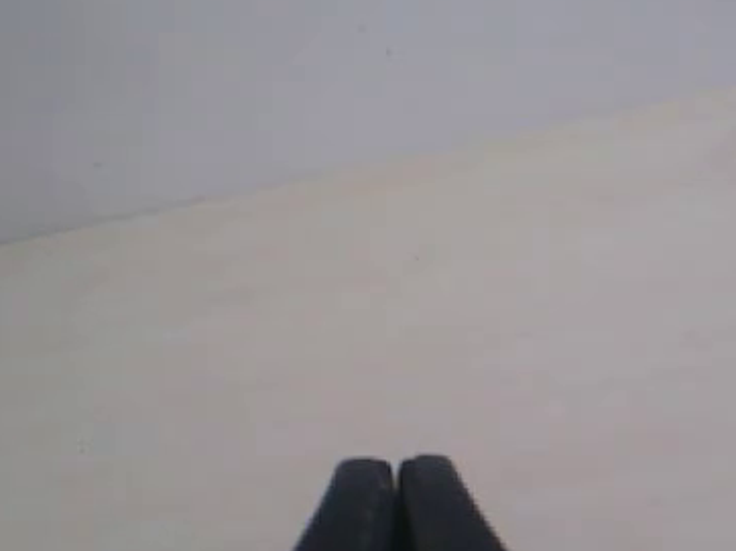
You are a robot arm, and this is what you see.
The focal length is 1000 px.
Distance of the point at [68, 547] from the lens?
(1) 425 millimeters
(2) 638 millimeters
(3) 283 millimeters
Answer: 1
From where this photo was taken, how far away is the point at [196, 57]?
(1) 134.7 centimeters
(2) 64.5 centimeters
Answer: 2
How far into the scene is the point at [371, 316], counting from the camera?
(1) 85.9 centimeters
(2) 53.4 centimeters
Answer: 2
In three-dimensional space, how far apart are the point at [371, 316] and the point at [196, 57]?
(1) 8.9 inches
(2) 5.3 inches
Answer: 1
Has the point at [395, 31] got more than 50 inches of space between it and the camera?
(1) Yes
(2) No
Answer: 2
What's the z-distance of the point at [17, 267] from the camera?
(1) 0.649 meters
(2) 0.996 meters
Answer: 1
